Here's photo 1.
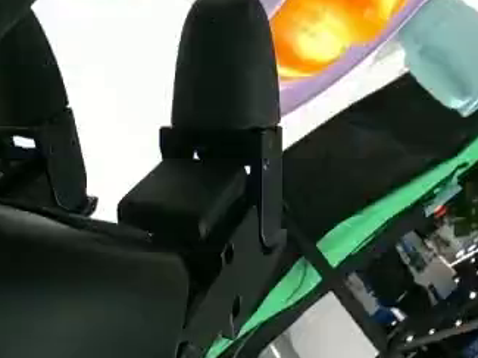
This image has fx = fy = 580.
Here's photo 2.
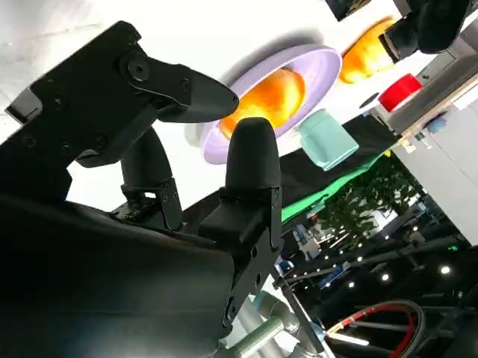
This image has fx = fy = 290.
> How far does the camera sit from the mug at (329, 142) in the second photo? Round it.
0.52 m from the camera.
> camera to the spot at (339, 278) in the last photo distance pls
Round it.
Around 4.74 m.
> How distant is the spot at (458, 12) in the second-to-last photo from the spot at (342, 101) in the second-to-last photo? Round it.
I get 0.15 m.
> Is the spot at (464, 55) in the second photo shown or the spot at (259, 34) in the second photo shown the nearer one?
The spot at (259, 34) in the second photo shown is in front.
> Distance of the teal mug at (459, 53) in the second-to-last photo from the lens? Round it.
I'd estimate 0.50 m.
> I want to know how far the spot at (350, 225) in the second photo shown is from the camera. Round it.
It's 4.45 m away.
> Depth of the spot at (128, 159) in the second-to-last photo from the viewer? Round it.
0.36 m, roughly.
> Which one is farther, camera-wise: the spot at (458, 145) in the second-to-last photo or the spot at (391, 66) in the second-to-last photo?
Farther: the spot at (458, 145) in the second-to-last photo
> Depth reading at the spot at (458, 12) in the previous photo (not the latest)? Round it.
It's roughly 0.52 m from the lens.
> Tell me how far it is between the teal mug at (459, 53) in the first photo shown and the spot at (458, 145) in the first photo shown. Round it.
~0.56 m
